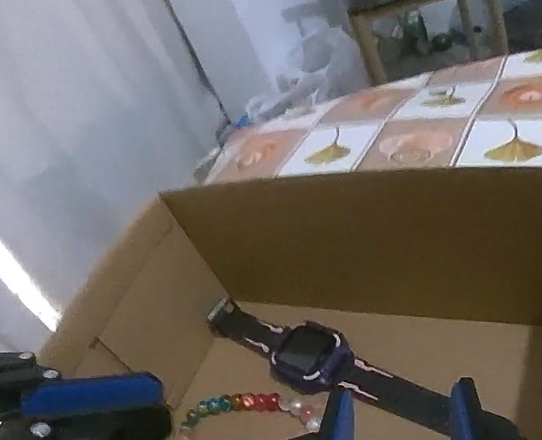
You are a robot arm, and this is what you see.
Prompt: Range to pixel (352, 44) (centimeters)? Round it.
Response: ~161 centimeters

Prompt: What is the distance between the camera and pixel (333, 232) (centimeters)? Round it.
Response: ~27 centimeters

Prompt: depth of pixel (364, 332)
I need it in centimeters. Round it.
Response: ~30 centimeters

Prompt: I'd like the distance from the camera to pixel (228, 203). I need it in centimeters. Round it.
Response: ~30 centimeters

